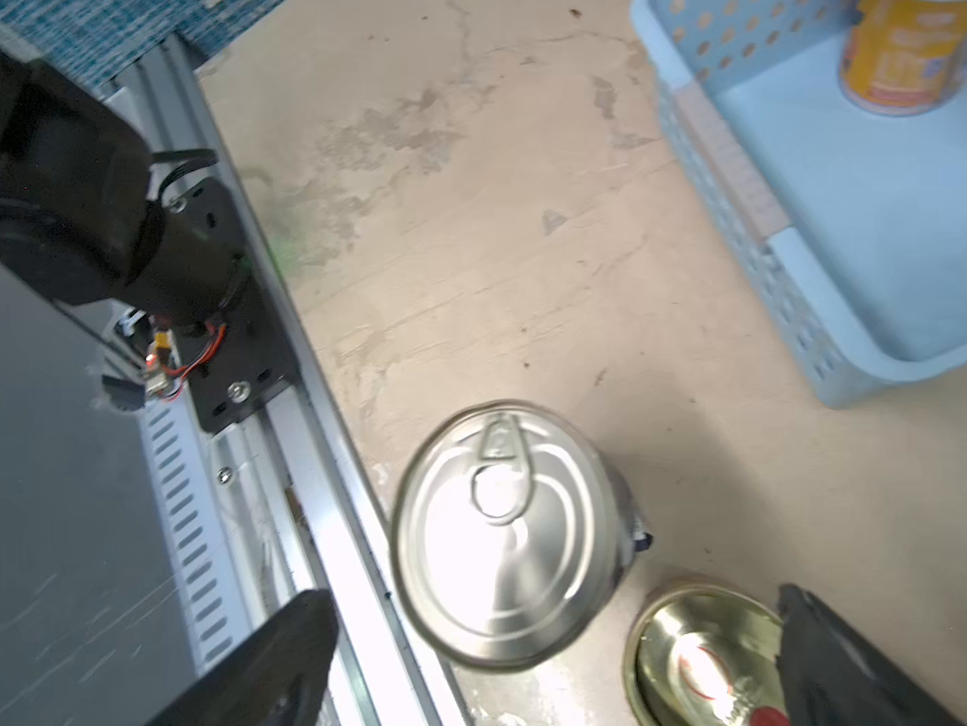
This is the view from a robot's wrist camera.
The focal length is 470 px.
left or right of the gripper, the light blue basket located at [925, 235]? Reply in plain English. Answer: Right, as far as I can tell.
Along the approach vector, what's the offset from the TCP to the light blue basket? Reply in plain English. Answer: 187 millimeters forward.
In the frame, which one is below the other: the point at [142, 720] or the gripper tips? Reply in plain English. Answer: In the frame, the point at [142, 720] is below the gripper tips.
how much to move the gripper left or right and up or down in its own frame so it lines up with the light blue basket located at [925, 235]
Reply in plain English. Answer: Shift 195 millimeters right and 31 millimeters up.
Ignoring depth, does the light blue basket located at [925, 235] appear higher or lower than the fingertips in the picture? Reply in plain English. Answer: In the picture, the light blue basket located at [925, 235] appears higher than the fingertips.
